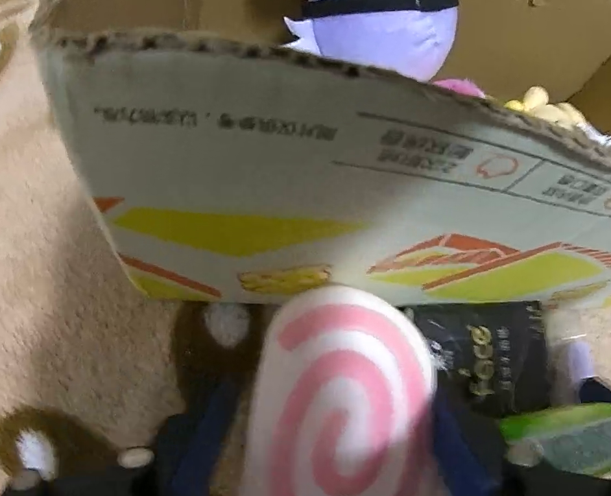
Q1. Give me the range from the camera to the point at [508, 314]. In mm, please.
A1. 145 mm

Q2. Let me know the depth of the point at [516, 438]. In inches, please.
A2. 4 in

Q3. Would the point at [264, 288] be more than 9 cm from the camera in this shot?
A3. yes

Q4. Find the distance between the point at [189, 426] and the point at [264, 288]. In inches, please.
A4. 2 in

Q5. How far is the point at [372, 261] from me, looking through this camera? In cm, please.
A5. 11 cm

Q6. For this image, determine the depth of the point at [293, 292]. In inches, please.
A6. 5 in

